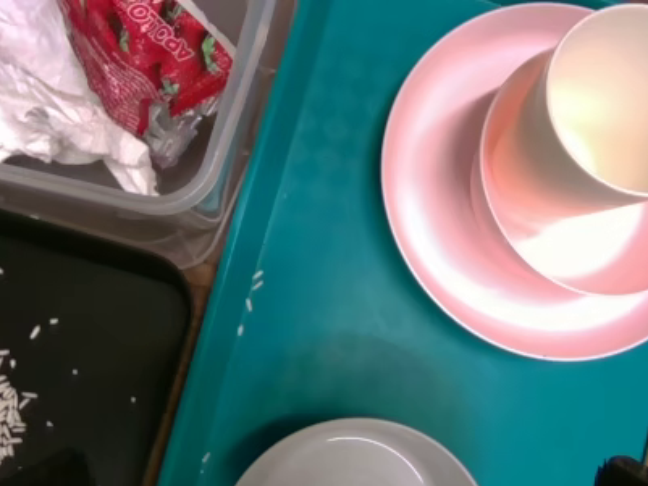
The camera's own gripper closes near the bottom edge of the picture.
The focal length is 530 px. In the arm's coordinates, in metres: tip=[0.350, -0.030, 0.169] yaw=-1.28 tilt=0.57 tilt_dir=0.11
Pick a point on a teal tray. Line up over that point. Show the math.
Teal tray: at (348, 347)
Going straight down, the gripper lands at: (307, 393)
Offset right in the image ≈ 0.020 m
Offset up in the image ≈ 0.023 m
Image right, in the arm's axes = (cos(yaw), sin(yaw)) = (cos(-1.28), sin(-1.28)) = (0.287, -0.958)
Image up, in the arm's axes = (-sin(yaw), cos(yaw)) = (0.958, 0.287)
Move = offset right × image right + offset up × image up = 0.020 × (0.287, -0.958) + 0.023 × (0.958, 0.287) = (0.028, -0.013) m
Goal = tip + move = (0.350, -0.030) + (0.028, -0.013) = (0.378, -0.043) m
Length of the move = √(0.028² + (-0.013)²) = 0.031 m
Already lined up (within 0.02 m)? 0.031 ≥ 0.02, so no
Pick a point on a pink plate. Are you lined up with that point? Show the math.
Pink plate: at (537, 320)
Going straight down, the gripper lands at: (307, 393)
Offset right in the image ≈ 0.117 m
Offset up in the image ≈ 0.038 m
Image right, in the arm's axes = (cos(yaw), sin(yaw)) = (cos(-1.28), sin(-1.28)) = (0.287, -0.958)
Image up, in the arm's axes = (-sin(yaw), cos(yaw)) = (0.958, 0.287)
Move = offset right × image right + offset up × image up = 0.117 × (0.287, -0.958) + 0.038 × (0.958, 0.287) = (0.070, -0.101) m
Goal = tip + move = (0.350, -0.030) + (0.070, -0.101) = (0.420, -0.131) m
Length of the move = √(0.070² + (-0.101)²) = 0.123 m
Lined up (within 0.02 m)? 0.123 ≥ 0.02, so no
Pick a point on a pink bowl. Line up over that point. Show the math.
Pink bowl: at (616, 251)
Going straight down, the gripper lands at: (307, 393)
Offset right in the image ≈ 0.163 m
Offset up in the image ≈ 0.075 m
Image right, in the arm's axes = (cos(yaw), sin(yaw)) = (cos(-1.28), sin(-1.28)) = (0.287, -0.958)
Image up, in the arm's axes = (-sin(yaw), cos(yaw)) = (0.958, 0.287)
Move = offset right × image right + offset up × image up = 0.163 × (0.287, -0.958) + 0.075 × (0.958, 0.287) = (0.119, -0.135) m
Goal = tip + move = (0.350, -0.030) + (0.119, -0.135) = (0.469, -0.165) m
Length of the move = √(0.119² + (-0.135)²) = 0.180 m
Already lined up (within 0.02 m)? 0.180 ≥ 0.02, so no
